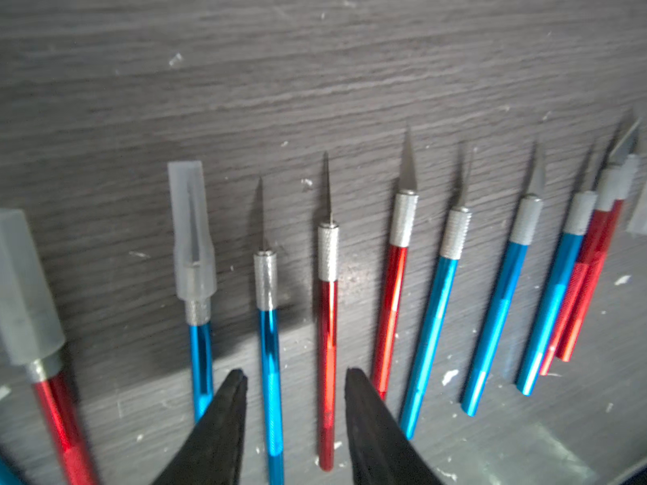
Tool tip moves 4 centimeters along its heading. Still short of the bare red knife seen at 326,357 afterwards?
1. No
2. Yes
1
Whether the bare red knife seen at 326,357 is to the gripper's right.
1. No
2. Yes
2
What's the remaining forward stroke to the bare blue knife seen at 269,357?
1.0 centimeters
